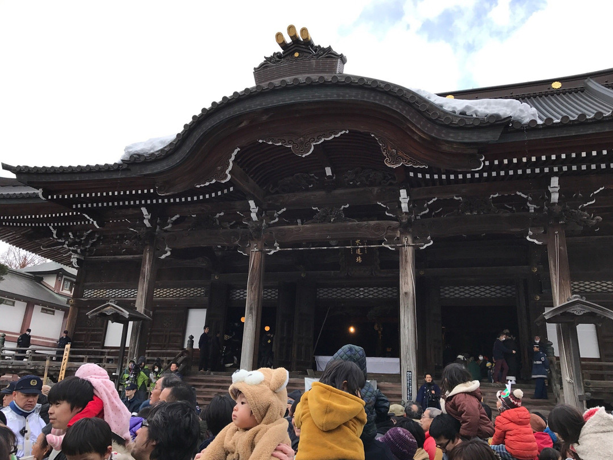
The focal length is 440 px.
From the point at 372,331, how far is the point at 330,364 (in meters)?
14.1

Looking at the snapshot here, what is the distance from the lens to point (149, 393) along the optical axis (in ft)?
30.7

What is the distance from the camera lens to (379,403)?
3029mm

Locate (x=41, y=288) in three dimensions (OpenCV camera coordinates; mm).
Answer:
(-14674, 3234, 24652)

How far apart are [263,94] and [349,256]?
20.0 feet

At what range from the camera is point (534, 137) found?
7478 millimetres

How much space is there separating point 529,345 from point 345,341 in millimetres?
6690

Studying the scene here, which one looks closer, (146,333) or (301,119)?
(301,119)

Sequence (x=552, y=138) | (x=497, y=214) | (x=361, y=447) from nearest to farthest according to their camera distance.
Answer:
(x=361, y=447), (x=552, y=138), (x=497, y=214)

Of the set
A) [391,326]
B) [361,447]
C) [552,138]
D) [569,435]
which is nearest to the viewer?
[361,447]

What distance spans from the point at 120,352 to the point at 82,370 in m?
7.56

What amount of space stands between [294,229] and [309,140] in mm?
2434

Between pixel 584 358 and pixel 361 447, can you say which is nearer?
pixel 361 447

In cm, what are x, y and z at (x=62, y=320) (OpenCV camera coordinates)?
(-1371, 508, 2503)

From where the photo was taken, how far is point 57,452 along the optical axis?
2.94 m

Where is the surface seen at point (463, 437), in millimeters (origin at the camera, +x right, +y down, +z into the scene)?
(1192, 1574, 3370)

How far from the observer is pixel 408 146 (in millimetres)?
8194

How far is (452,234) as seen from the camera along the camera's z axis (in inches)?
372

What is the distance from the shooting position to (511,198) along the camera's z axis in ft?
31.6

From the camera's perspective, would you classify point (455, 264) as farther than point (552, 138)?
Yes

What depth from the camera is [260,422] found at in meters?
2.58

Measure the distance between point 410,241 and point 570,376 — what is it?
146 inches

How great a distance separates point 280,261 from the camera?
544 inches
